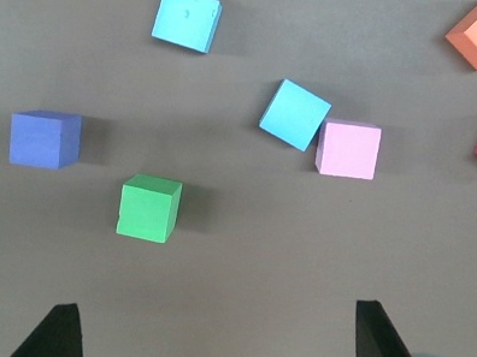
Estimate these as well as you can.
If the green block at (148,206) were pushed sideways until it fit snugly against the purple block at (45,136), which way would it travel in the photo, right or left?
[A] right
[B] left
B
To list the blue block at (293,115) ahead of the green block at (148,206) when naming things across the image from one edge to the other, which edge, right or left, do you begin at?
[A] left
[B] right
B
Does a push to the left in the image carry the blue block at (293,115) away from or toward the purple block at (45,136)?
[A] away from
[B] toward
B
